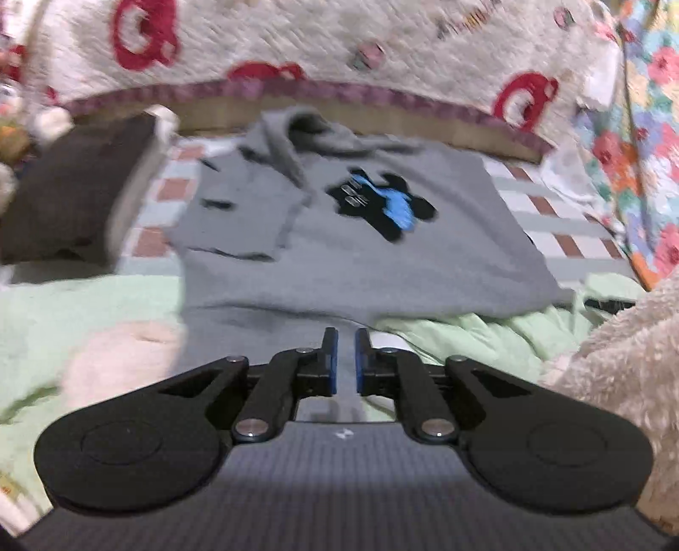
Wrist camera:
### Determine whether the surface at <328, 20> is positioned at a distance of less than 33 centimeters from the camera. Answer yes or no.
No

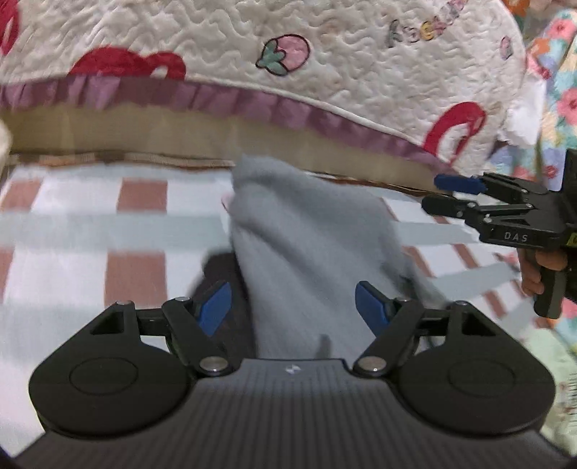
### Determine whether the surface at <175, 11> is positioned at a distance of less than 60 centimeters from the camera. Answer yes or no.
Yes

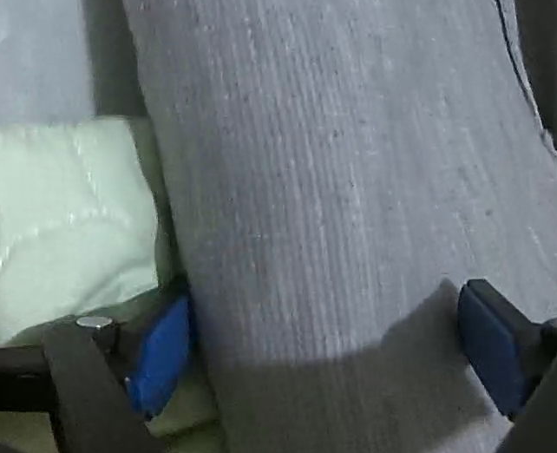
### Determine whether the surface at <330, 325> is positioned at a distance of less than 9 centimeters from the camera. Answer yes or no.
No

